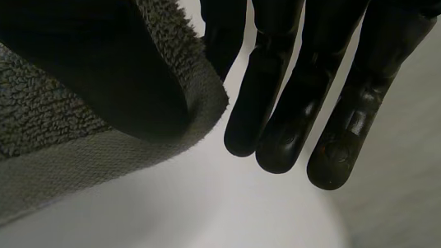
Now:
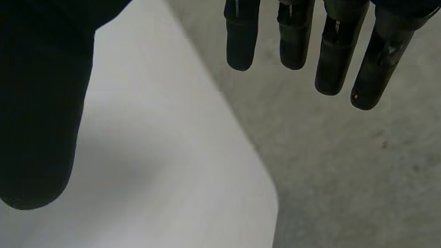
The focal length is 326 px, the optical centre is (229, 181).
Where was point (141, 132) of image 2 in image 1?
[224, 169]
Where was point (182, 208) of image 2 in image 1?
[256, 241]
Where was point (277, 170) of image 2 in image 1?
[348, 212]
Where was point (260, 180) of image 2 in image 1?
[330, 222]
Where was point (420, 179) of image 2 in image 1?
out of view
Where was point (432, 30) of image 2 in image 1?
out of view
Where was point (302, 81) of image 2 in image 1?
[378, 125]
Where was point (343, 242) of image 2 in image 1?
out of view
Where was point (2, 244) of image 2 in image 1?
out of view
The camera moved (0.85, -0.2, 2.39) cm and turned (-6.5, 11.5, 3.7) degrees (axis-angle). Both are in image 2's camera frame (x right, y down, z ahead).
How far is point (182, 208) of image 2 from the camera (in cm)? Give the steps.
In image 1: (256, 241)
Lens distortion: small
With the camera's turn undone = (256, 241) rotated by (6.5, -11.5, -3.7) degrees = (193, 204)
Disparity in x = 193 - 182 = 11 px
Pixels from centre = 193 - 229 = -36 px
Depth = (focal length · move right - pixels from centre · move ahead) / disparity = (326 · 0.85 - (-36) · 2.39) / 11 = (277.1 - (-86.04)) / 11 = 363.14 / 11 = 33.0 cm
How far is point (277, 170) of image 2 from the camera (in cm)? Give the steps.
In image 1: (348, 212)
Lens distortion: small
With the camera's turn undone = (348, 212) rotated by (6.5, -11.5, -3.7) degrees = (278, 169)
Disparity in x = 278 - 277 = 1 px, too small to triangulate
Estimated depth ≈ 64.4 cm
